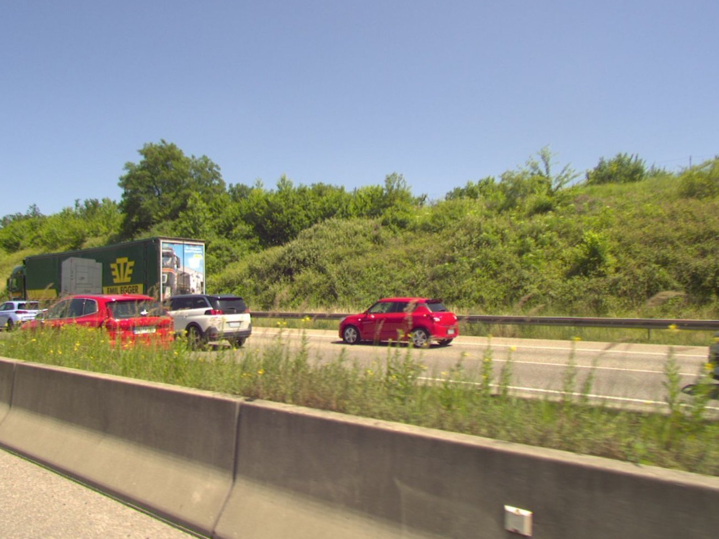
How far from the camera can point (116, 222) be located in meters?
64.6

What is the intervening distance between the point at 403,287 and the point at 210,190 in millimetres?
31471

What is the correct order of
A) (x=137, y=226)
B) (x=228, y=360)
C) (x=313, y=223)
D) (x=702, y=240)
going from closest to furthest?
(x=228, y=360)
(x=702, y=240)
(x=313, y=223)
(x=137, y=226)

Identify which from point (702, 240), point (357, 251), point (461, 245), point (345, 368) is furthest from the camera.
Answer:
point (357, 251)

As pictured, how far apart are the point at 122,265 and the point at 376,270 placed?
45.0 ft

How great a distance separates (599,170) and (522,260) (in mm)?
13988

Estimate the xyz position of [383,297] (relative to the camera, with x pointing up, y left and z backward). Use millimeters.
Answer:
(-1444, -1193, -28637)

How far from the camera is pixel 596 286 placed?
76.5 ft

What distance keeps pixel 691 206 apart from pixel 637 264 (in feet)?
15.5

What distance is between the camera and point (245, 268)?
129 feet

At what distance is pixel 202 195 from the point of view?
52645 mm

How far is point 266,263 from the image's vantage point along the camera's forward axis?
35.0 metres

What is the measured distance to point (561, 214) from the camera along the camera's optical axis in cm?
2938

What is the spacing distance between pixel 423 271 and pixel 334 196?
1516cm

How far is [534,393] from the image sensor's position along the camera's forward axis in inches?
364

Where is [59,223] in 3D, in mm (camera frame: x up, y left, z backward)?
(6211, 41042, -71374)

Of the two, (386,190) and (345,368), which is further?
(386,190)

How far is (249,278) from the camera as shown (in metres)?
36.0

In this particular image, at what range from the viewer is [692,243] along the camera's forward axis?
23.3 m

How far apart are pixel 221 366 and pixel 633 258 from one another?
18850 millimetres

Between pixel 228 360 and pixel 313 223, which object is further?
pixel 313 223

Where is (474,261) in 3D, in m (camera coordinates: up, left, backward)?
(0.36, -5.70, -28.27)

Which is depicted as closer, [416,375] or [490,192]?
[416,375]
